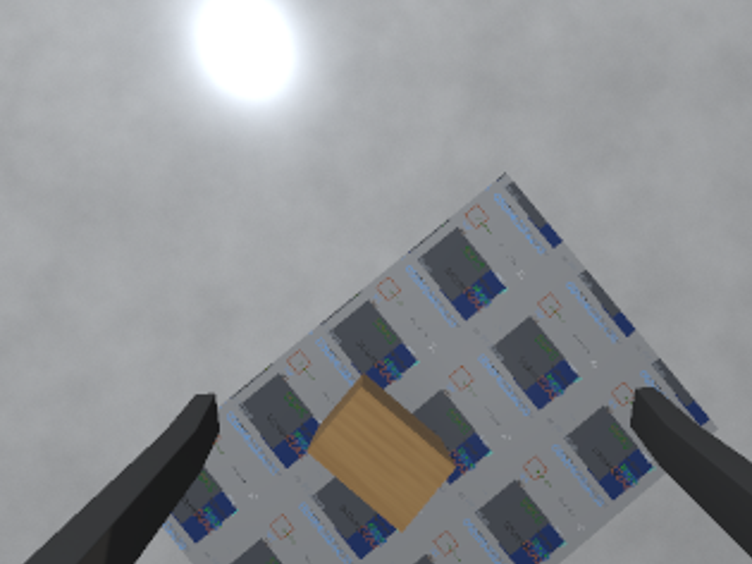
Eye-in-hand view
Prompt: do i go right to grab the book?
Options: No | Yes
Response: Yes

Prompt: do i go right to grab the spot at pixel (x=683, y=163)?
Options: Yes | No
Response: Yes

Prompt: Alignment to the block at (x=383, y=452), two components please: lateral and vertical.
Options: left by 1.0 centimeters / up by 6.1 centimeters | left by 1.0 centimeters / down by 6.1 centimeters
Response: left by 1.0 centimeters / down by 6.1 centimeters

